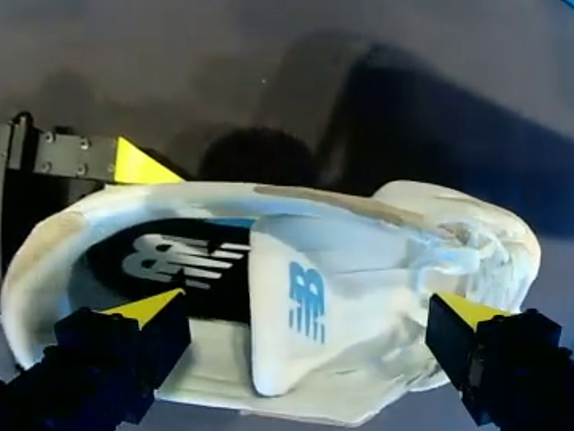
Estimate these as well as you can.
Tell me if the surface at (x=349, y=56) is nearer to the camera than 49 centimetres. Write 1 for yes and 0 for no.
1
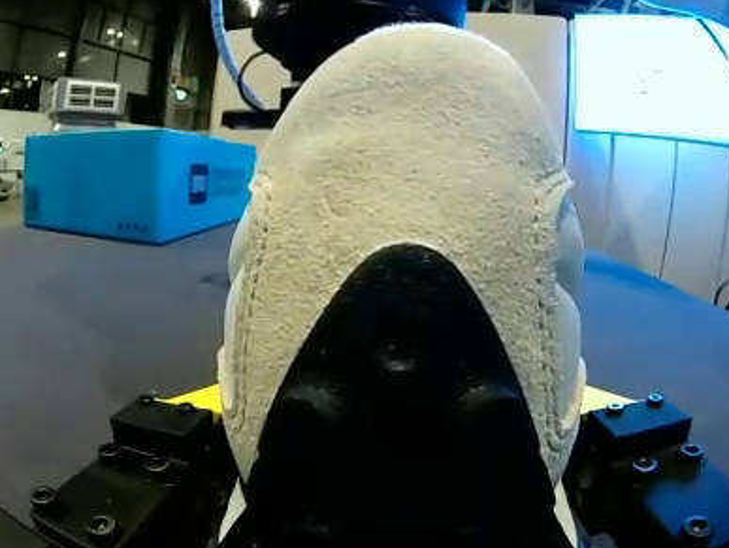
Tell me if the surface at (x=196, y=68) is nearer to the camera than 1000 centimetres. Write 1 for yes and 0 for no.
1
